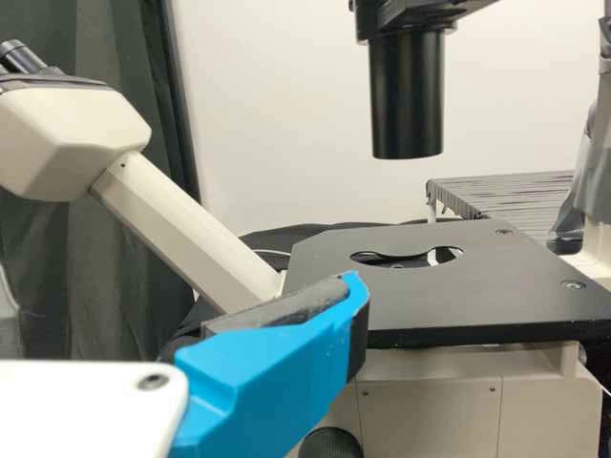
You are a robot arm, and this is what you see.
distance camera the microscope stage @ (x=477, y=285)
0.255 metres
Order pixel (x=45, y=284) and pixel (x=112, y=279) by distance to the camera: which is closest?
pixel (x=45, y=284)
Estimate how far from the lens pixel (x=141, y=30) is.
1.120 metres
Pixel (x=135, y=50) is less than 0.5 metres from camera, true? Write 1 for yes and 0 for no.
0
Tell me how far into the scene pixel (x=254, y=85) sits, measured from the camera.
1.101 metres
